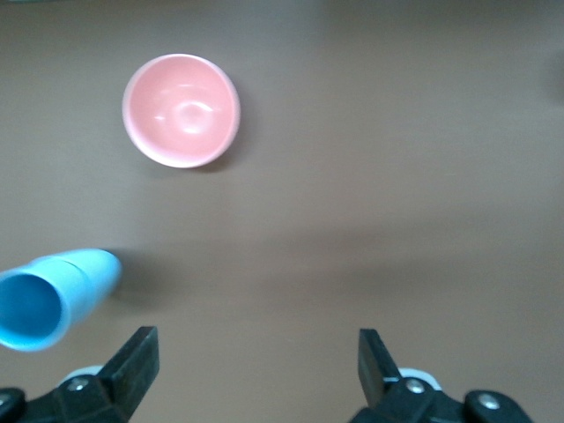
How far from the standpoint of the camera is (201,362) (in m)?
0.494

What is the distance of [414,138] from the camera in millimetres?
483

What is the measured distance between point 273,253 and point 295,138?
16.4cm

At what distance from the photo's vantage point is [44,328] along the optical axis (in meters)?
0.351

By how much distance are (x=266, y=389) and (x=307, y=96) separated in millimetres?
429

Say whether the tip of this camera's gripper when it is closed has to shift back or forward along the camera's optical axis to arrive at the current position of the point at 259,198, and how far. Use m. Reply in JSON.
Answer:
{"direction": "forward", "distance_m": 0.314}

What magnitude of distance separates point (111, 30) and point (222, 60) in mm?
151

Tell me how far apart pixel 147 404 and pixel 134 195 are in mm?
307

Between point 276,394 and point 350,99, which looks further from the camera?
point 276,394

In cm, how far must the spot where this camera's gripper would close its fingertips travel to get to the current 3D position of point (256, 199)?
32.5

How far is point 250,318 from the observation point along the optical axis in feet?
1.615

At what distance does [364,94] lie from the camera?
475 mm

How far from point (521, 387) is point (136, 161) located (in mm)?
669

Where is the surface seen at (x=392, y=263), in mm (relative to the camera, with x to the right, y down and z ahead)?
(158, 73, 497)

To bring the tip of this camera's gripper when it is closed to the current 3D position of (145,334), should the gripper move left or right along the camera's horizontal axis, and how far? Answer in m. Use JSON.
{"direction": "left", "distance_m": 0.046}

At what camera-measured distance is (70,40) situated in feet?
1.468

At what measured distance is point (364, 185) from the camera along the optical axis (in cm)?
48.5

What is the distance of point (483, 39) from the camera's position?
47.7cm

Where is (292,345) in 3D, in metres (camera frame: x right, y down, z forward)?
(0.012, 0.195, 0.499)

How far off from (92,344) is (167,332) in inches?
4.23

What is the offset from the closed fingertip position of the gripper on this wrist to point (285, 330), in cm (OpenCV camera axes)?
(1.3, 11.2, 33.3)

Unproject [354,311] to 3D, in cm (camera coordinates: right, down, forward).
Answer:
(10.3, 14.5, 50.0)

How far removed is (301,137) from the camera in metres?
0.475
